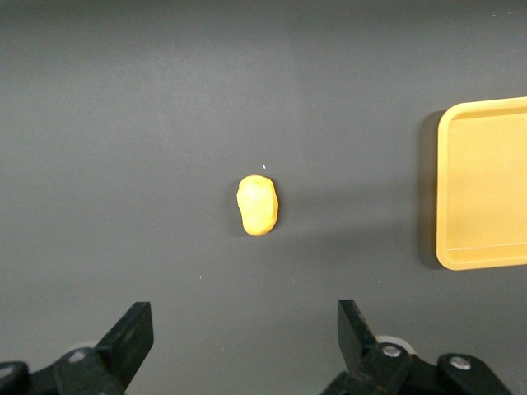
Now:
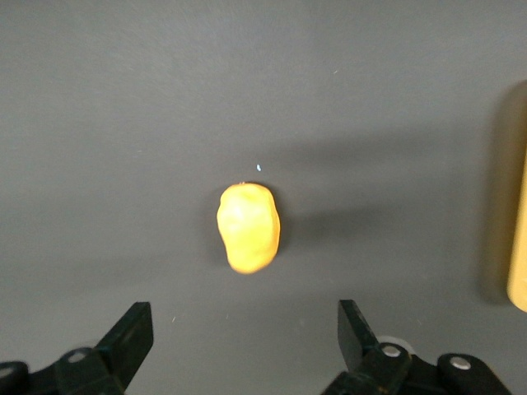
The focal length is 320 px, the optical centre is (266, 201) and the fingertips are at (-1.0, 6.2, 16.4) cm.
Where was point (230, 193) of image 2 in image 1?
[246, 180]
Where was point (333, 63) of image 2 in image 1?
[312, 100]
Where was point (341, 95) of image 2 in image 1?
[317, 120]
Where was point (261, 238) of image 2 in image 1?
[266, 209]
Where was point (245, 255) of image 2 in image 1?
[255, 221]
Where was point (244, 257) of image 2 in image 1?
[254, 223]
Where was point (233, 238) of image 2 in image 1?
[247, 209]
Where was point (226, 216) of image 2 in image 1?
[242, 194]
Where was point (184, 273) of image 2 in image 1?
[210, 239]
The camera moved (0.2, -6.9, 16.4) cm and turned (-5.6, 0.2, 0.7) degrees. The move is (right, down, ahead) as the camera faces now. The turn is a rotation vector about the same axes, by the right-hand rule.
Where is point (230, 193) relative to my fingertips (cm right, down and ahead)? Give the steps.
Match in image 1: (246, 180)
Lens distortion: small
Without the rotation = (246, 180) rotated by (5.6, -0.2, -0.7) degrees = (244, 149)
Disparity in y = 149 − 193 = -44 px
Pixels from centre = 149 − 201 = -52 px
Depth = (focal length × move down − pixels from centre × move ahead) / disparity = (320 × (-6.9) − (-52) × 16.4) / (-44) = (-2208 − (-852.8)) / (-44) = -1355.2 / (-44) = 30.8 cm
Right of the camera = (x − centre x) × depth / focal length = (230 − 266) × 30.8 / 320 = -3.5 cm
Down from the camera = (y − centre y) × depth / focal length = (193 − 201) × 30.8 / 320 = -0.8 cm
From the fingertips = (right, down, depth) − fingertips = (-3.5, -0.8, 30.8) − (-1.0, 6.2, 16.4) = (-2.5, -7.0, 14.4) cm
Between the fingers? no
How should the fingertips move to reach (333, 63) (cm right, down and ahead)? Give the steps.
Match in image 1: (312, 100)
Lens distortion: small
Without the rotation = (312, 100) rotated by (5.6, -0.2, -0.7) degrees = (311, 64)
Disparity in x = 311 − 333 = -22 px
Pixels from centre = 311 − 266 = 45 px
Depth = (focal length × move right − pixels from centre × move ahead) / disparity = (320 × 0.2 − 45 × 16.4) / (-22) = (64 − 738) / (-22) = -674 / (-22) = 30.6 cm
Right of the camera = (x − centre x) × depth / focal length = (333 − 266) × 30.6 / 320 = 6.4 cm
Down from the camera = (y − centre y) × depth / focal length = (63 − 201) × 30.6 / 320 = -13.2 cm
From the fingertips = (right, down, depth) − fingertips = (6.4, -13.2, 30.6) − (-1.0, 6.2, 16.4) = (7.4, -19.4, 14.2) cm
Between the fingers? no
